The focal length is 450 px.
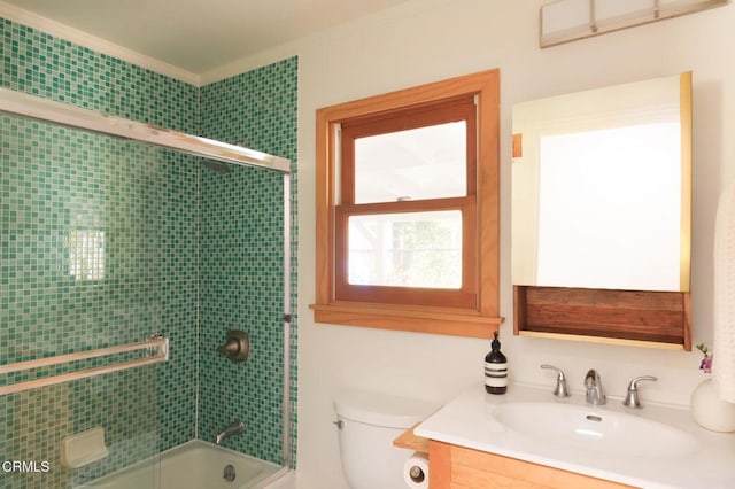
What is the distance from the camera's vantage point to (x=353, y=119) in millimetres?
2057

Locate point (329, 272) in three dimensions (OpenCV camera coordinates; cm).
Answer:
(-18, 13, 208)

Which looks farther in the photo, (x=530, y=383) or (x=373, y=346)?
(x=373, y=346)

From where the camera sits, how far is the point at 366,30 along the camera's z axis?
200 centimetres

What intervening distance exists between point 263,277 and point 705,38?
1.92 meters

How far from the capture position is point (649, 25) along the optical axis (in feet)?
4.64

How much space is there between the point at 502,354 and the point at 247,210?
139cm

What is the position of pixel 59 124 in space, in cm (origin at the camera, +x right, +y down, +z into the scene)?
(-95, -37, 138)

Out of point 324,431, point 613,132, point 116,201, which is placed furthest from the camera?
point 324,431

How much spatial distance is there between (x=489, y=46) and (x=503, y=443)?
4.51ft

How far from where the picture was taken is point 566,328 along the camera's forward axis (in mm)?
1487

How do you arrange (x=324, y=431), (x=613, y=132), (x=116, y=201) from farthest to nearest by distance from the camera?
(x=324, y=431) > (x=116, y=201) > (x=613, y=132)

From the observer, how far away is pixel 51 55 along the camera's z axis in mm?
2008

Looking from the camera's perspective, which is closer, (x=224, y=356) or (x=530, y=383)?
(x=530, y=383)

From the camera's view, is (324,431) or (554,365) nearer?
(554,365)

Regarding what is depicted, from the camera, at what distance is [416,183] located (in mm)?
1914

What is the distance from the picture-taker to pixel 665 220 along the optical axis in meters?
1.26

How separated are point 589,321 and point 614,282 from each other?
19 centimetres

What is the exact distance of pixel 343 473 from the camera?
6.33 feet

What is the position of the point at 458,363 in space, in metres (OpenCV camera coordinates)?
(0.35, 0.45, 1.71)

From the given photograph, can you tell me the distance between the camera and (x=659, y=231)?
1.27 metres

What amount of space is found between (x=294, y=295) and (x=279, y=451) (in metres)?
0.76

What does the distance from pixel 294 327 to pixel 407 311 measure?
0.65 meters
